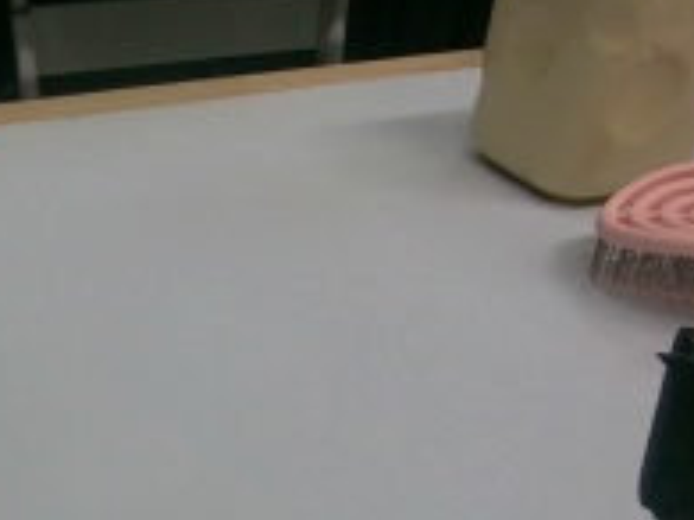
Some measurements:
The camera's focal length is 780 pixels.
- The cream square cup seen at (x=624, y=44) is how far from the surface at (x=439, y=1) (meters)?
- 2.247 m
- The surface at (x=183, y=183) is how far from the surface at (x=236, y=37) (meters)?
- 1.597 m
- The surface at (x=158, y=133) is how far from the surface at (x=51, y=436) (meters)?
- 0.241 m
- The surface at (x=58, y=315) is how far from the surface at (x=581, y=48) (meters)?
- 0.236 m
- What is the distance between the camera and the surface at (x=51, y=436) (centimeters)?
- 21.0 cm
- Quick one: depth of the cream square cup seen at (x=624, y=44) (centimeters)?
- 34.1 cm
